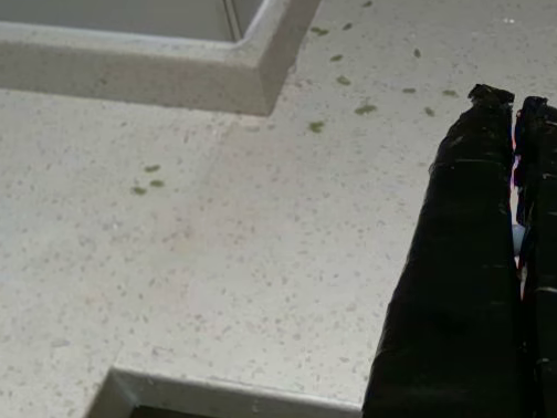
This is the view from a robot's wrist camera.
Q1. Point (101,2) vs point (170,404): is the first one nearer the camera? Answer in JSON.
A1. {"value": false}

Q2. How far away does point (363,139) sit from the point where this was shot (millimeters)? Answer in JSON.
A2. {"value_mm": 432}

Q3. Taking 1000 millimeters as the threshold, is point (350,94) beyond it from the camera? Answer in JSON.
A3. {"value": false}

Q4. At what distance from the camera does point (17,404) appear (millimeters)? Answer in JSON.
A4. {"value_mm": 362}

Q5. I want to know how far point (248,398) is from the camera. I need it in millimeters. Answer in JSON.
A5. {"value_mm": 349}

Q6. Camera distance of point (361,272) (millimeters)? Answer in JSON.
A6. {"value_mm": 373}

